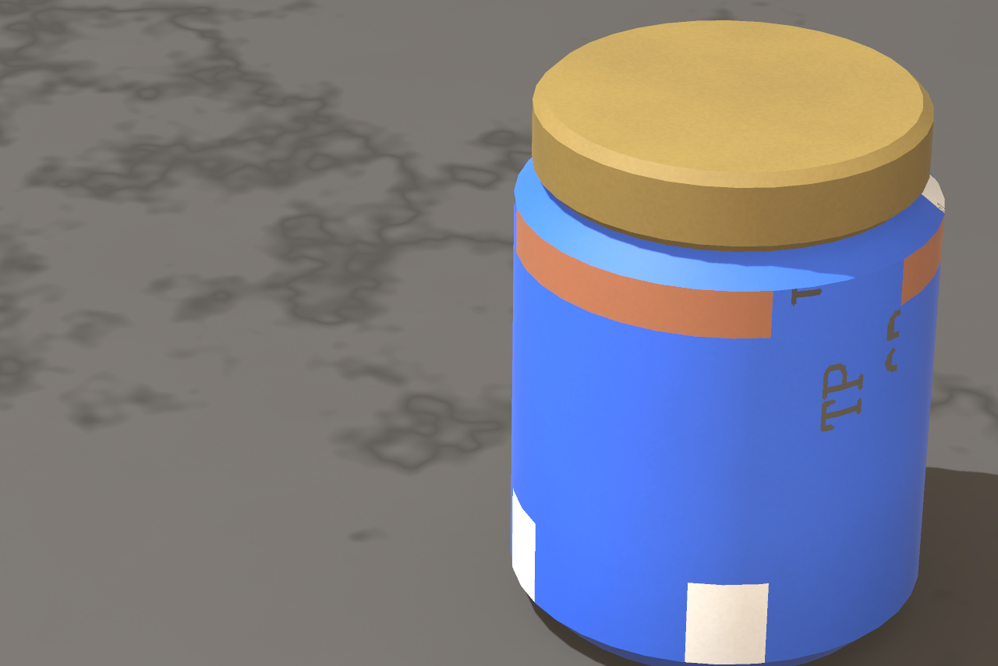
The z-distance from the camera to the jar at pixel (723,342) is sixty centimetres.
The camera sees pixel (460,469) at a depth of seventy centimetres.
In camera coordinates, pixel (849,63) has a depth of sixty-three centimetres.
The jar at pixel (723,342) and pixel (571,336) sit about three centimetres from each other.
